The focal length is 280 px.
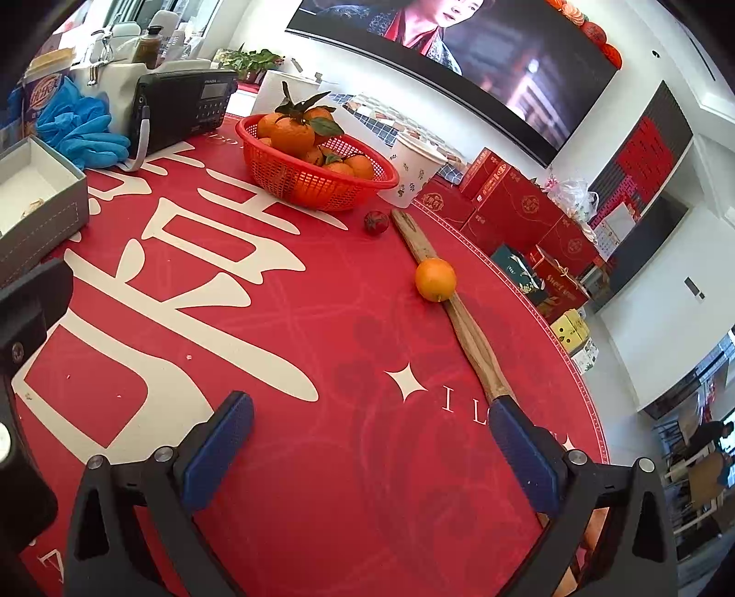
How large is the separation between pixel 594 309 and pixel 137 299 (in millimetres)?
4125

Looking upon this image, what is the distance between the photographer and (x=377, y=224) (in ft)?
0.822

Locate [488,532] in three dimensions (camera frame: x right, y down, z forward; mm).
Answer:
(69, 126, 118)

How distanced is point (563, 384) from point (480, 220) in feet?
3.822

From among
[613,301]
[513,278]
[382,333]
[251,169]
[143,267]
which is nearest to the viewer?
[143,267]

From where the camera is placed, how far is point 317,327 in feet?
0.531

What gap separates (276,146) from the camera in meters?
0.207

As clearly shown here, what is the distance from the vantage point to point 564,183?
3.917 ft

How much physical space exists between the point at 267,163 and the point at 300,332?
0.466 feet

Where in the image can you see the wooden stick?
[464,317]

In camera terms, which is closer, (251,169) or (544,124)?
(251,169)

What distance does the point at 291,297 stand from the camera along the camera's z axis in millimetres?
167

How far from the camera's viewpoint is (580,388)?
0.947 feet

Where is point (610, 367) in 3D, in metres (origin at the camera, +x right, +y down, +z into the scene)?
(2.398, 0.529, 2.045)

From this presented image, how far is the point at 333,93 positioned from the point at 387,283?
1.752m

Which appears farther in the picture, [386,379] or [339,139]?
[339,139]

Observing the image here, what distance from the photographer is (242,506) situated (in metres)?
0.085

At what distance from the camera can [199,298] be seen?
13.5cm
